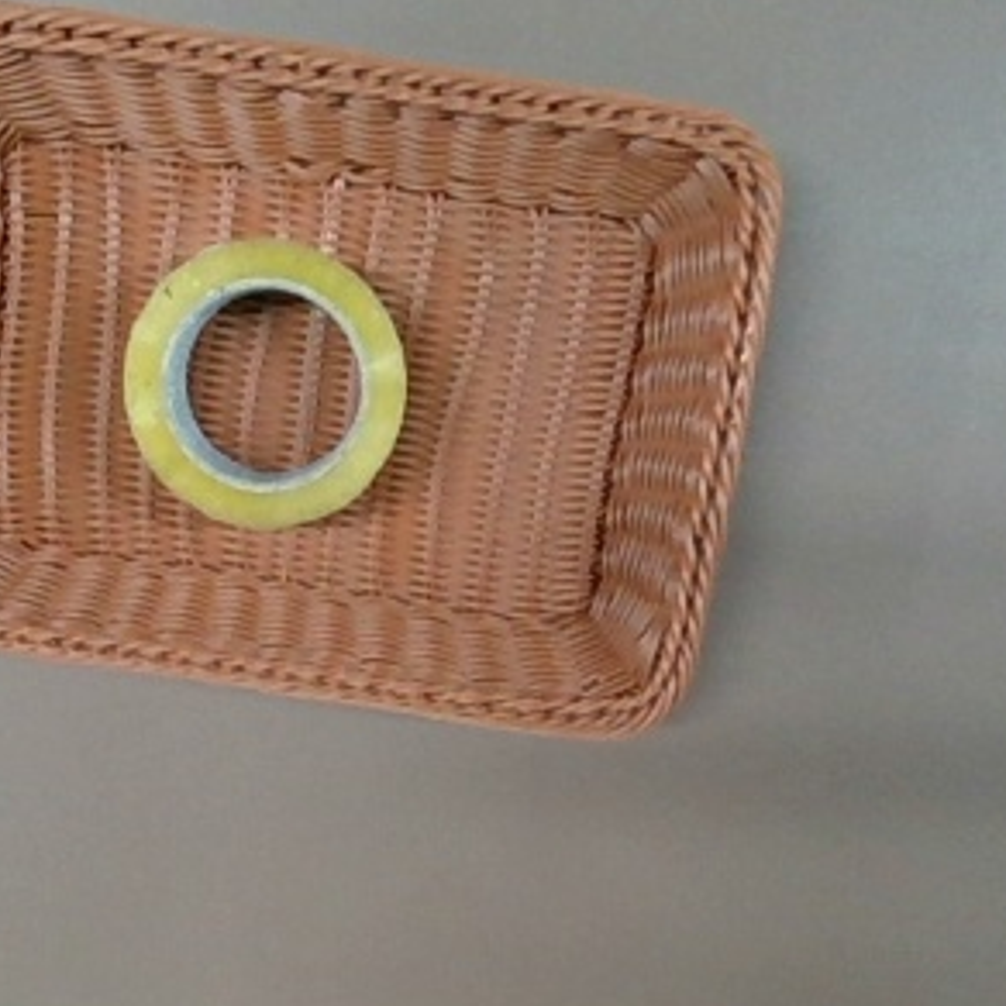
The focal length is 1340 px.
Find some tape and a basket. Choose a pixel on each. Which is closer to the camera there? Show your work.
Tape: pixel (270, 387), depth ≈ 58.1 cm
Basket: pixel (304, 63), depth ≈ 49.6 cm
Depths: 49.6 < 58.1
Closer: basket
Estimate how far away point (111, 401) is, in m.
0.583
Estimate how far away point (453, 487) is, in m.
0.588
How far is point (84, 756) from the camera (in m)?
0.626
